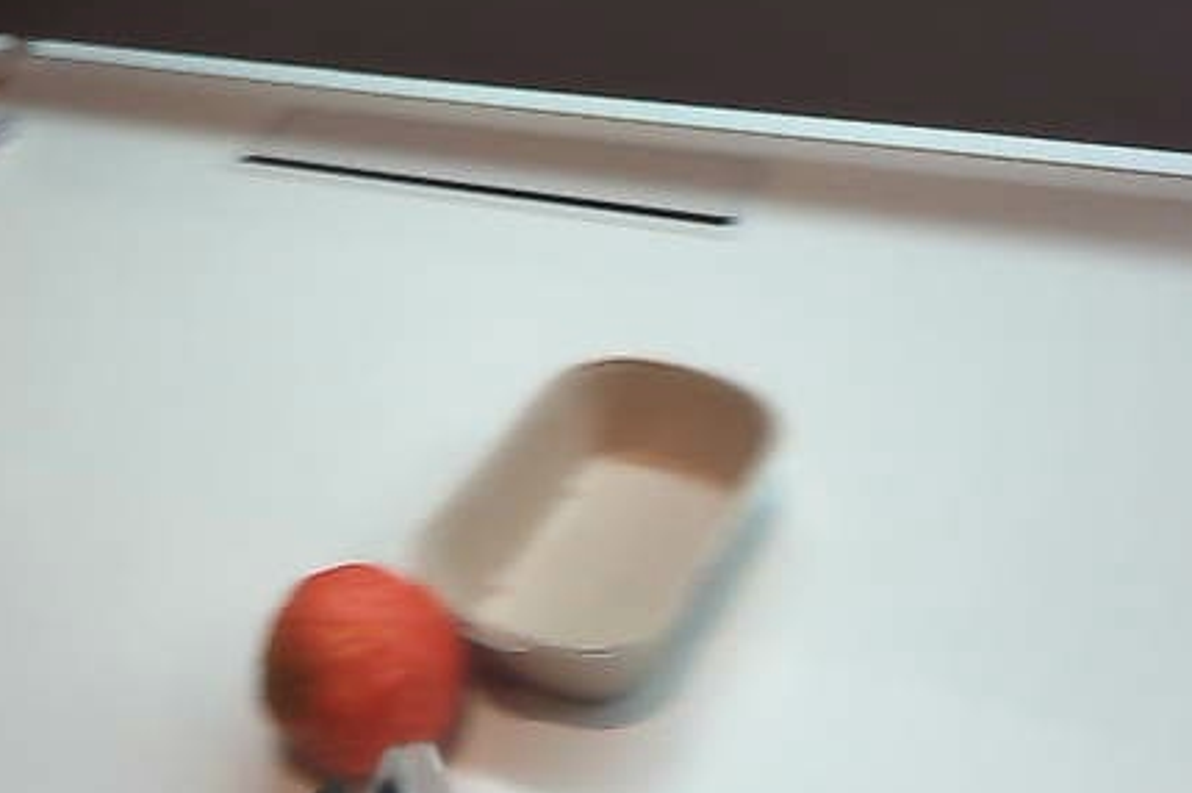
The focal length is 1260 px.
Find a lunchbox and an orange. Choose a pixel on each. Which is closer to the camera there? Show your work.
Lunchbox: pixel (611, 525), depth ≈ 57.9 cm
Orange: pixel (364, 669), depth ≈ 44.0 cm
Compare the depths: 44.0 < 57.9
Closer to the camera: orange
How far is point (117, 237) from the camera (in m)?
0.852
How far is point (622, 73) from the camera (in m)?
0.908
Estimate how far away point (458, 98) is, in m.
1.002
